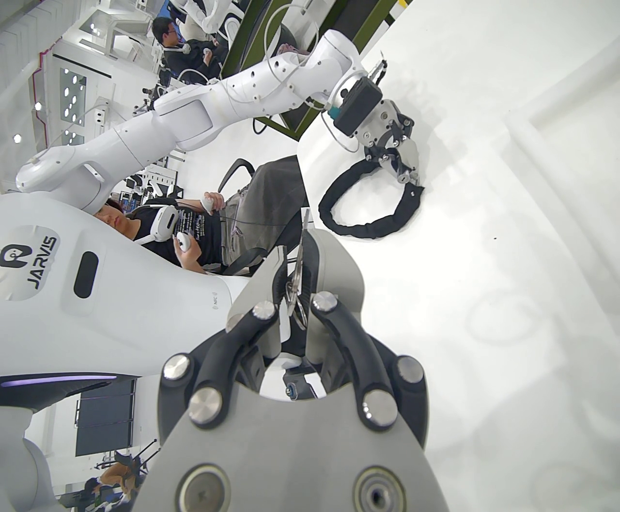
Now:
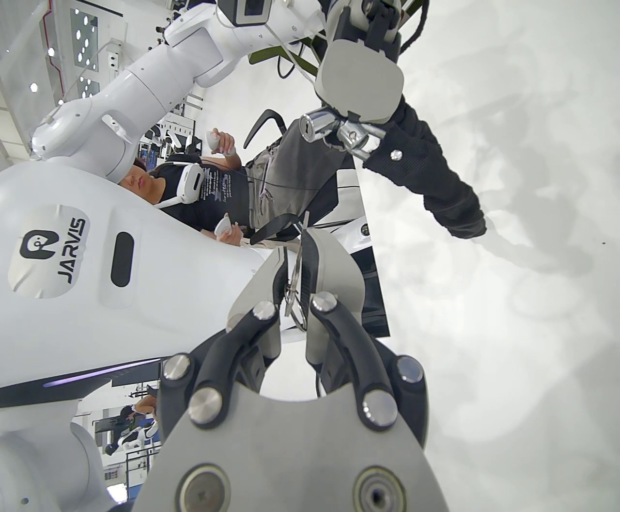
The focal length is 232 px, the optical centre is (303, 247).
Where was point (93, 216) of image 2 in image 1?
[64, 236]
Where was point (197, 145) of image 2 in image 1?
[179, 194]
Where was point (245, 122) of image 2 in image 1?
[224, 172]
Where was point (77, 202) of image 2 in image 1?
[51, 224]
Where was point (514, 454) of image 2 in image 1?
[463, 448]
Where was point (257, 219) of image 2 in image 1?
[229, 256]
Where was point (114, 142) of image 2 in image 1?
[90, 183]
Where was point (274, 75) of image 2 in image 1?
[250, 132]
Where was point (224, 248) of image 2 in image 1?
[189, 275]
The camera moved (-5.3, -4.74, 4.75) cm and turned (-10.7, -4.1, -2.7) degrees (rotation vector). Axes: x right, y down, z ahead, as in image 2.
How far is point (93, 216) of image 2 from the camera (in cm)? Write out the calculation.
Match in image 1: (64, 236)
Lens distortion: too large to triangulate
Estimated depth ≈ 24.4 cm
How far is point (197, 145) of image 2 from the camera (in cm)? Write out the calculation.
Match in image 1: (179, 194)
Lens distortion: small
Without the rotation = (179, 194) rotated by (10.7, 4.1, 2.7) degrees = (196, 143)
Parallax in y = 143 − 145 = -2 px, too small to triangulate
Estimated depth ≈ 517.8 cm
